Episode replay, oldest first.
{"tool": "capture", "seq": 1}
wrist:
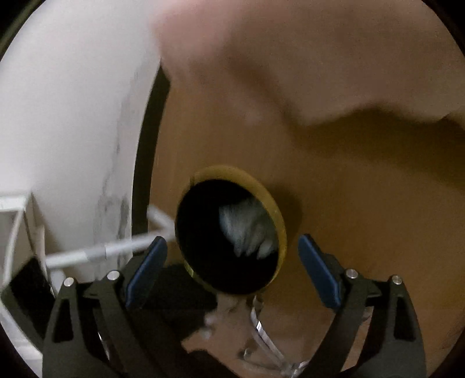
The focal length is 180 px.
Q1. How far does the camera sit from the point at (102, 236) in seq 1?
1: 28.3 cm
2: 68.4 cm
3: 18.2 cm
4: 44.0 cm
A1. 2

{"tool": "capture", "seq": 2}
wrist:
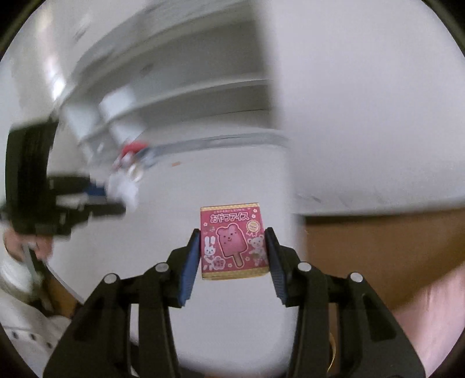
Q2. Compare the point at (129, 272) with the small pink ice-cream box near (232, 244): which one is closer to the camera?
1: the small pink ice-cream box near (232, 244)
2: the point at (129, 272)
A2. 1

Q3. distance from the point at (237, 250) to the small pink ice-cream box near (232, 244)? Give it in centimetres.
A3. 0.5 cm.

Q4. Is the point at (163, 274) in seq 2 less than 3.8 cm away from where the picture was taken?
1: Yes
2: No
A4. 2

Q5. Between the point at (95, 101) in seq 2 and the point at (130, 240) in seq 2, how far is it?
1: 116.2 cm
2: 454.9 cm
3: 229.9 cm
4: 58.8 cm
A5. 4

